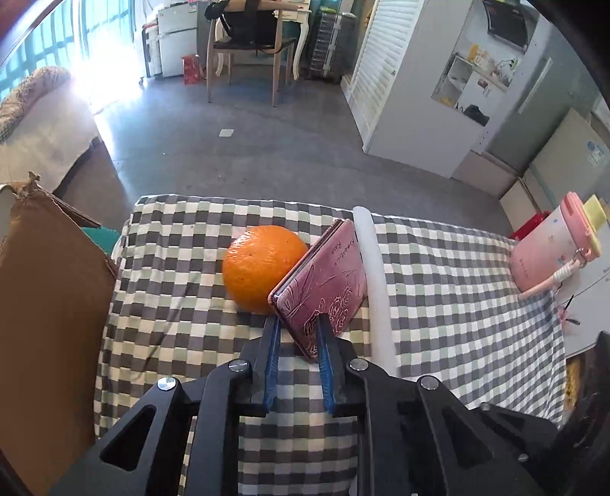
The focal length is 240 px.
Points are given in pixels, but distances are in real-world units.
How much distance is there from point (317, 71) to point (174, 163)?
1.55 meters

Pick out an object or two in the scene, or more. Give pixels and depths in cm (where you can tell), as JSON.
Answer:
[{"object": "pink bottle", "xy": [553, 244]}, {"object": "chair", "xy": [248, 50]}, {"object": "cardboard box", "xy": [46, 305]}, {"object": "orange", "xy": [261, 273], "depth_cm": 12.7}, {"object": "checked tablecloth", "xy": [450, 290], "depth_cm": 18.2}, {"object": "bed", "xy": [34, 126]}]

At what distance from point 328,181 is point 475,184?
3.693 feet

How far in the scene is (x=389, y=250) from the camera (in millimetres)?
191

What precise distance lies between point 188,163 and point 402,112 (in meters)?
1.03

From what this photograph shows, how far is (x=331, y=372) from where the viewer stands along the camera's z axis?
3.04 inches

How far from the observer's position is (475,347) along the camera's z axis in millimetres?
160

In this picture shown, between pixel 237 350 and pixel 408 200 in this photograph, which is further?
pixel 408 200

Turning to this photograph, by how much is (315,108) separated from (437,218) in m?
1.04

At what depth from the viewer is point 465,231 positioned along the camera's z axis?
21.2 cm

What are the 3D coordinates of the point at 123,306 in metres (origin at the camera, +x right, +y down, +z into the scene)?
(-0.124, 0.033, 0.135)

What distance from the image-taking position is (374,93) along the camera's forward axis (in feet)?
3.23

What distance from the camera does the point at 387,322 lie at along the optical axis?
0.16 meters

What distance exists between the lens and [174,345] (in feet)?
0.44

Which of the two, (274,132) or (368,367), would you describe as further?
(274,132)

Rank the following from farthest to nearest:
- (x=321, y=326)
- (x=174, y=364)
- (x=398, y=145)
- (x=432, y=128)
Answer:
(x=398, y=145) → (x=432, y=128) → (x=174, y=364) → (x=321, y=326)

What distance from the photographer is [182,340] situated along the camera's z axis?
13.8 centimetres

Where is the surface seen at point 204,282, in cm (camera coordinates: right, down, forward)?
(-6.5, 1.5, 15.8)
